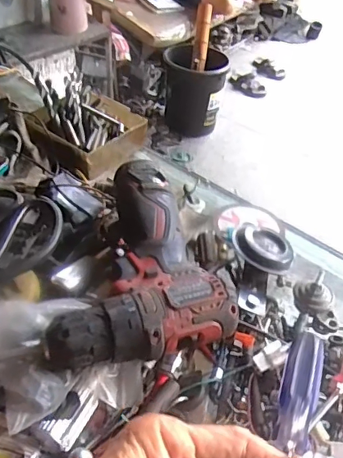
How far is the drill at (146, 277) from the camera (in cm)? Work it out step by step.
Edges: (140, 159), (140, 360)
Physical span ≈ 17.1 cm
Apparent span = 360 - 159 = 201 px
Focal length ≈ 490 px
Distance from the camera = focal length × physical span / apparent span = 490 × 17.1 / 201 = 41.7 cm
